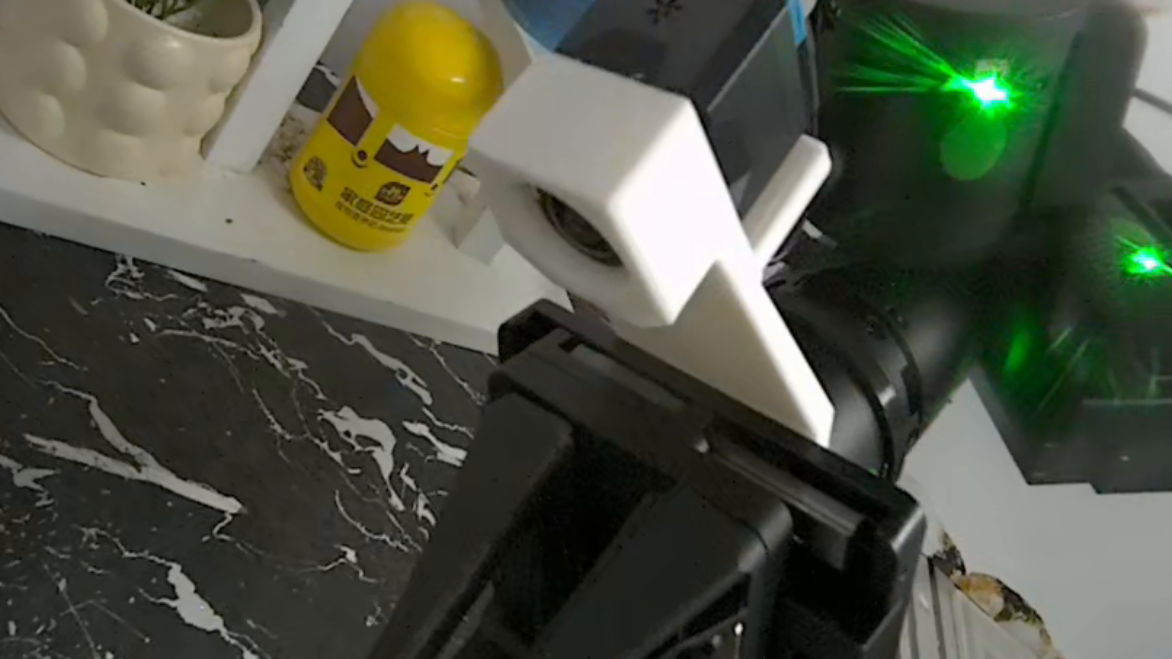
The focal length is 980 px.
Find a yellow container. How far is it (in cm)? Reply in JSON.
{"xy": [384, 149], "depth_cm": 49.7}
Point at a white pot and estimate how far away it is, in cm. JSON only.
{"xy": [112, 88], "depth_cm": 41.8}
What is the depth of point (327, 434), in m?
0.456
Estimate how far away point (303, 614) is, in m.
0.383
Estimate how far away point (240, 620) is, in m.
0.365
